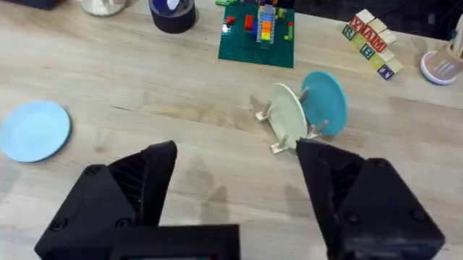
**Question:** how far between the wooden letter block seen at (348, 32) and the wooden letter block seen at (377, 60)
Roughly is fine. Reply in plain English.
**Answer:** ~9 centimeters

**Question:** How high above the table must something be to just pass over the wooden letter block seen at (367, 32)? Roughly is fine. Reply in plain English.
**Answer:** Its top is 5 centimeters up.

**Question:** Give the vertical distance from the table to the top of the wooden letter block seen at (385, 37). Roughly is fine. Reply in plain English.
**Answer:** Its top is 6 centimeters up.

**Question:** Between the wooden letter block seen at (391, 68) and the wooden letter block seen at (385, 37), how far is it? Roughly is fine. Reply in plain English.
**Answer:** About 6 centimeters, straight-line.

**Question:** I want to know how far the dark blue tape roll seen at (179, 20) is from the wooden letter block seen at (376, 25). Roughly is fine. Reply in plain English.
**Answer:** approx 40 centimeters

